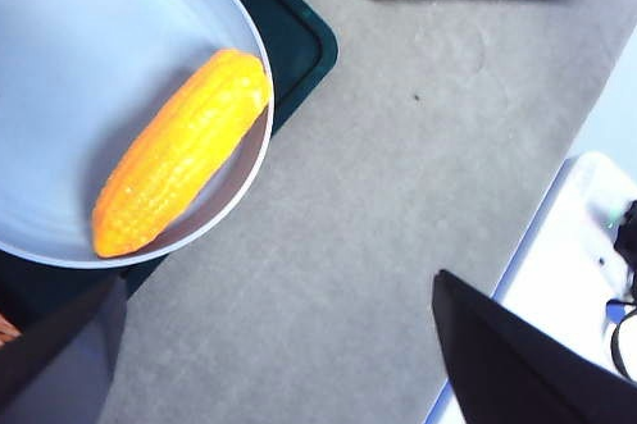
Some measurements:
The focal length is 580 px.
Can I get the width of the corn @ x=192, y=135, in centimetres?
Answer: 4.3 cm
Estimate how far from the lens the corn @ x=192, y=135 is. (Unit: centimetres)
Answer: 30.4 cm
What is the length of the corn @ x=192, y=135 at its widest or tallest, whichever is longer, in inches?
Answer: 5.4 in
